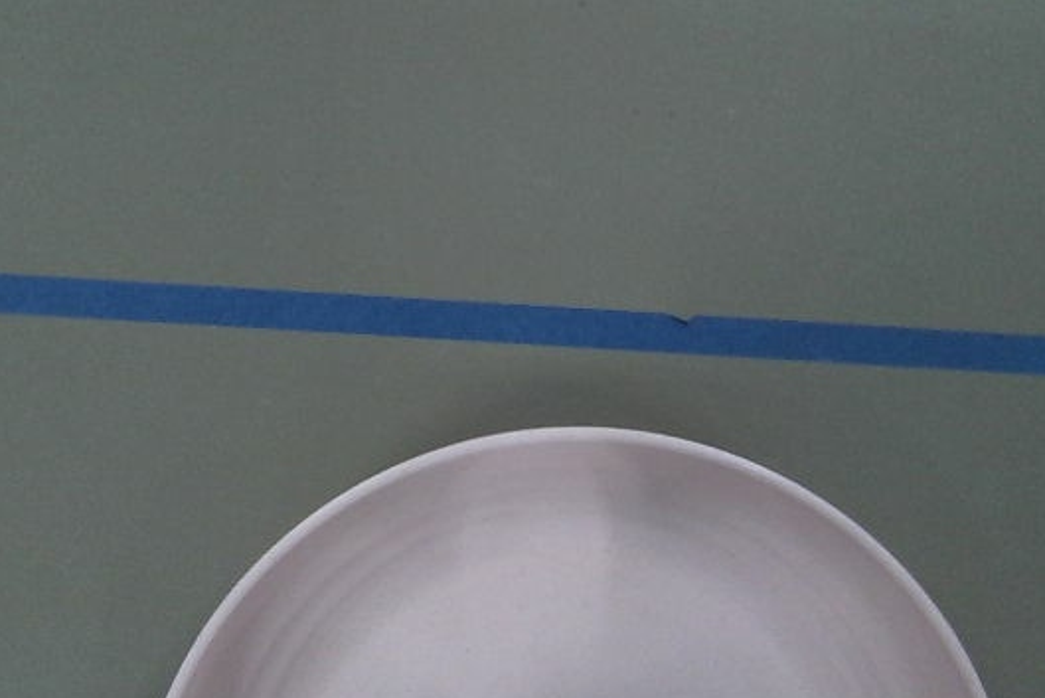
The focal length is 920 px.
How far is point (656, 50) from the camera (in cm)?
23.3
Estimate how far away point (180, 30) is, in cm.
23.2
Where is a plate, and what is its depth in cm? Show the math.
Position in the image: (625, 623)
Edges: (184, 662), (968, 662)
Apparent size = 968 − 184 = 784 px
True size ≈ 17.8 cm
Distance = focal length × true size ÷ apparent size = 920 × 17.8 ÷ 784 = 20.9 cm
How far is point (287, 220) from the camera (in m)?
0.23
